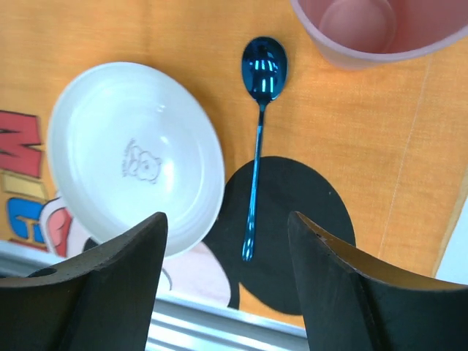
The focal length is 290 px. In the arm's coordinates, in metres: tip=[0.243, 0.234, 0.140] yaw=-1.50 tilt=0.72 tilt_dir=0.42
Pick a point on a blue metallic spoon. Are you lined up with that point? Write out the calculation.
Blue metallic spoon: at (256, 146)
Spot straight below the gripper: (267, 173)
Offset right in the picture ≈ -0.011 m
Offset up in the picture ≈ 0.025 m
Picture right, in the arm's axes = (cos(yaw), sin(yaw)) = (cos(-1.50), sin(-1.50)) = (0.071, -0.997)
Picture up, in the arm's axes = (-sin(yaw), cos(yaw)) = (0.997, 0.071)
Move = offset right · picture right + offset up · picture up = -0.011 · (0.071, -0.997) + 0.025 · (0.997, 0.071) = (0.024, 0.013) m
Target = tip + move = (0.243, 0.234) + (0.024, 0.013) = (0.267, 0.247) m
Length of the move = √(0.024² + 0.013²) = 0.027 m
Lined up (within 0.02 m)? 0.027 ≥ 0.02, so no
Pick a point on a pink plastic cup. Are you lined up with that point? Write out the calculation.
Pink plastic cup: at (365, 29)
Spot straight below the gripper: (267, 173)
Offset right in the picture ≈ 0.074 m
Offset up in the picture ≈ 0.119 m
Picture right, in the arm's axes = (cos(yaw), sin(yaw)) = (cos(-1.50), sin(-1.50)) = (0.071, -0.997)
Picture up, in the arm's axes = (-sin(yaw), cos(yaw)) = (0.997, 0.071)
Move = offset right · picture right + offset up · picture up = 0.074 · (0.071, -0.997) + 0.119 · (0.997, 0.071) = (0.124, -0.065) m
Target = tip + move = (0.243, 0.234) + (0.124, -0.065) = (0.367, 0.169) m
Length of the move = √(0.124² + (-0.065)²) = 0.140 m
Lined up (within 0.02 m)? 0.140 ≥ 0.02, so no
